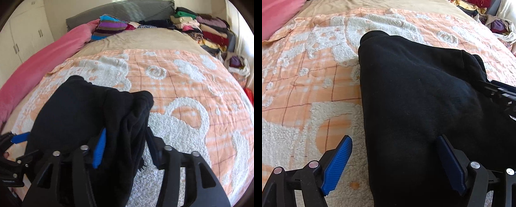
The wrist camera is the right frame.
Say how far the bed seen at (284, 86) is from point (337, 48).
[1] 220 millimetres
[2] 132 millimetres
2
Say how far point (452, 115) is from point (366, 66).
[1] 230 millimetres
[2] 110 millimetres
2
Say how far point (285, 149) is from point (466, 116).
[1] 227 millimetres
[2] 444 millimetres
1
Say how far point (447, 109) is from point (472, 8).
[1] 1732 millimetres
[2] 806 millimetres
1
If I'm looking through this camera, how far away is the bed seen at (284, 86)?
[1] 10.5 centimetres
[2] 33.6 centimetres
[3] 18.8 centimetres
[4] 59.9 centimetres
3
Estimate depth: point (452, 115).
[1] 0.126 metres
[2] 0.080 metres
1
